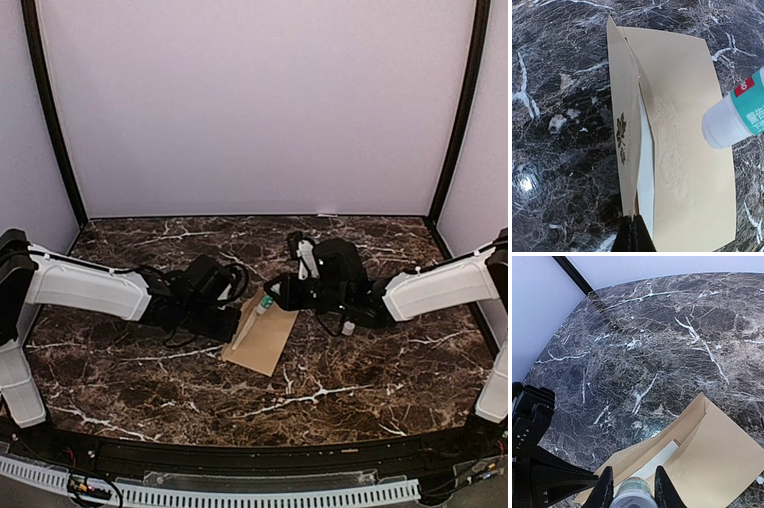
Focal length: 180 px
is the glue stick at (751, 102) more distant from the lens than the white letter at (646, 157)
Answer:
Nope
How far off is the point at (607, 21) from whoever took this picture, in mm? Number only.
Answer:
158
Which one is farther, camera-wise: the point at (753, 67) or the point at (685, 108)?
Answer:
point at (753, 67)
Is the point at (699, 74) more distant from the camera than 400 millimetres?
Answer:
Nope
